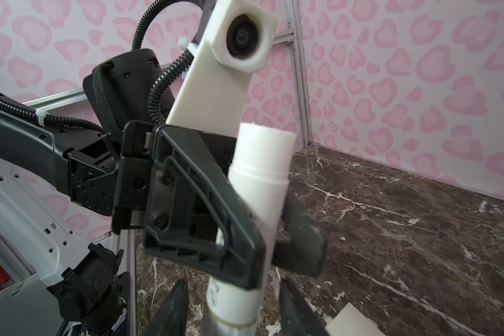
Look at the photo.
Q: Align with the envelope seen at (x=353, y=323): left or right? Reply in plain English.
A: The envelope seen at (x=353, y=323) is positioned to the gripper's right.
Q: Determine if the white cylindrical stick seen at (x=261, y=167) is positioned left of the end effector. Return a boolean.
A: False
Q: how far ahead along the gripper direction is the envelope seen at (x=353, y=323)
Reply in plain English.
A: The along-axis distance from the fingertips to the envelope seen at (x=353, y=323) works out to 4.0 inches.
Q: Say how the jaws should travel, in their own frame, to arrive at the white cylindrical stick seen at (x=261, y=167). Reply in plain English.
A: The fingertips will meet the white cylindrical stick seen at (x=261, y=167) after a gripper-frame move of 0.5 inches right, 1.9 inches up and 0.3 inches forward.
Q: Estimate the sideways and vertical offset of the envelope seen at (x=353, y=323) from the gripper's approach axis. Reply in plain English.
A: The in-plane displacement from the gripper axis to the envelope seen at (x=353, y=323) amounts to 6.9 inches right and 9.8 inches down.
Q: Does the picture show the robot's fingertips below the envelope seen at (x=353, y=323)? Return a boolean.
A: False.
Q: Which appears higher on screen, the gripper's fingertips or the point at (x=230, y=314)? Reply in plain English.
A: The gripper's fingertips are higher in the shot.
